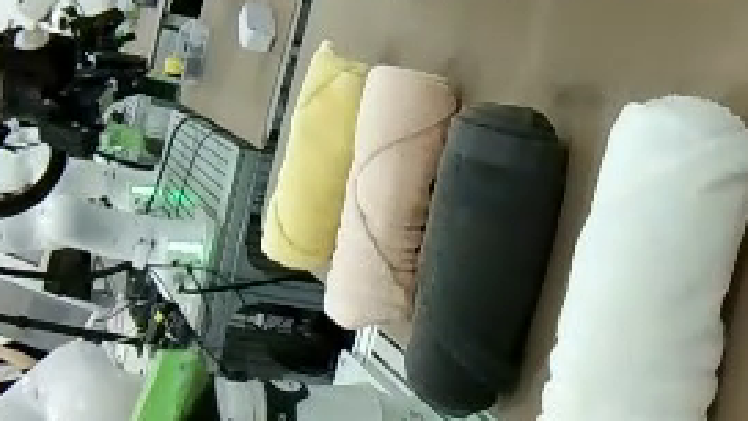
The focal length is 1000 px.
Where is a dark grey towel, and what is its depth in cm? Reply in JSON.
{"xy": [499, 185], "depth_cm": 63.2}
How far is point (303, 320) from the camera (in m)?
2.530
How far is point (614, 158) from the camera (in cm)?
50.7
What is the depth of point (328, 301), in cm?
81.6
